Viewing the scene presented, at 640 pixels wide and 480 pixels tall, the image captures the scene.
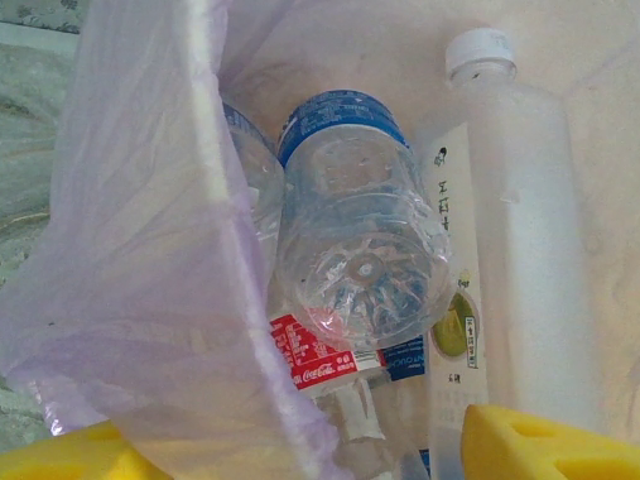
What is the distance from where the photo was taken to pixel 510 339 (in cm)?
18.8

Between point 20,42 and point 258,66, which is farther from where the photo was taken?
point 20,42

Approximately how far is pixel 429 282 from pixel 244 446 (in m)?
0.124

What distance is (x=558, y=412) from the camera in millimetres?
184

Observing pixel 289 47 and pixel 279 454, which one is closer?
pixel 279 454

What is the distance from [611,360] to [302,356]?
0.155m

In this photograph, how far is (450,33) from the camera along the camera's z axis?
0.242 metres

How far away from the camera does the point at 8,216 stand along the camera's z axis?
12.25 inches

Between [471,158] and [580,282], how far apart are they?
0.222 ft

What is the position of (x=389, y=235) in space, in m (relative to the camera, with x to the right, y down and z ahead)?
(0.023, -0.001, 0.168)

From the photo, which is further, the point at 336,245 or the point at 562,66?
the point at 562,66

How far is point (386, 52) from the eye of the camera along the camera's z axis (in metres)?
0.250

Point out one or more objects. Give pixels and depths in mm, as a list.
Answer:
- white-capped bottle (524, 235): 196 mm
- blue-labelled bottle (360, 235): 167 mm

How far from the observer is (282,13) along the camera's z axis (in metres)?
0.213

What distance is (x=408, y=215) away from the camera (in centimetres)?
17.2

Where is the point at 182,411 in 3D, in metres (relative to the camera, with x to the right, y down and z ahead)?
(-0.018, 0.022, 0.063)

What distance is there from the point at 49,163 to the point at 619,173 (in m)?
0.345

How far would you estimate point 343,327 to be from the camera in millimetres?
174
